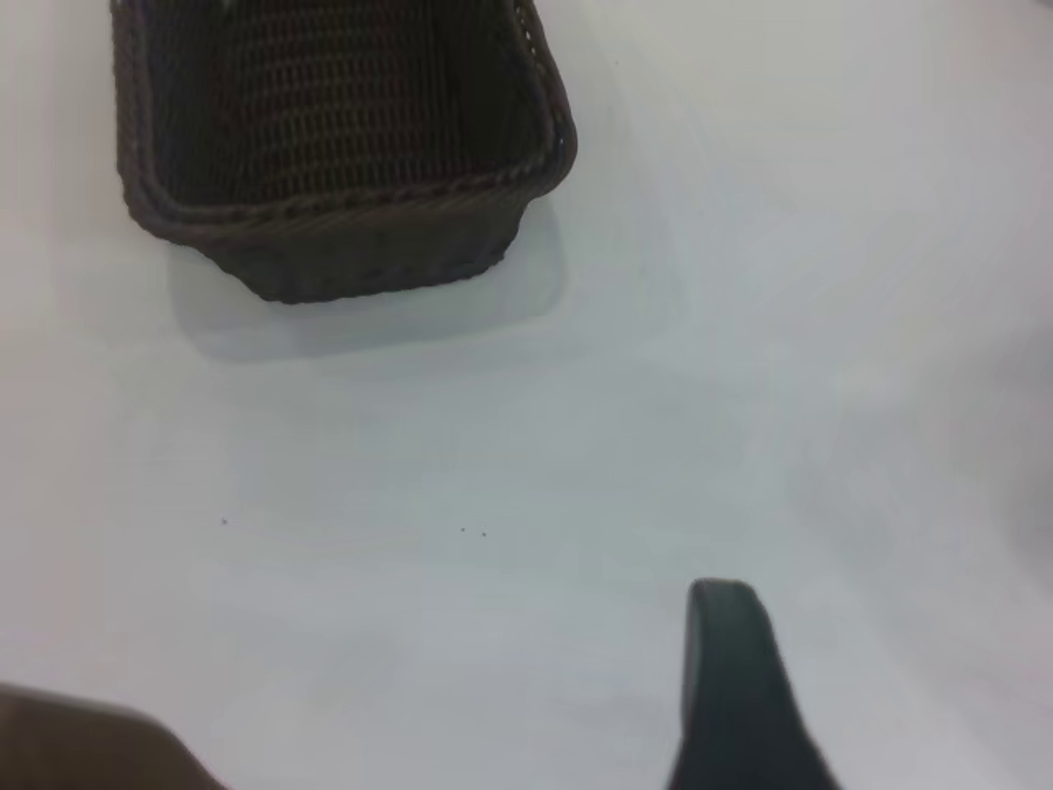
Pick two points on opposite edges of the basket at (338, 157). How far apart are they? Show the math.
Physical size ~ 19.9 cm
Opposite edges: (117, 151), (576, 151)
Size in pixels = 576 - 117 = 459 px
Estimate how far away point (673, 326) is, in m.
0.528
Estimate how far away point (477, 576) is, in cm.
45.0
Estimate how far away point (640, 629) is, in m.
0.443
